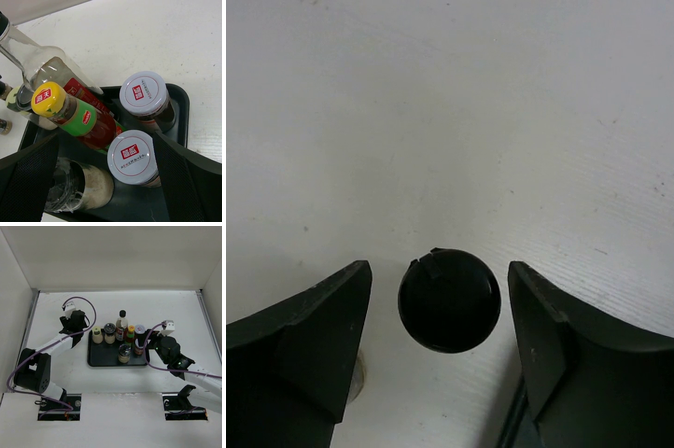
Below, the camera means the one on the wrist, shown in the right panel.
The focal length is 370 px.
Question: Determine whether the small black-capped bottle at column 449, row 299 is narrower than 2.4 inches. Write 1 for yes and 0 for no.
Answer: 1

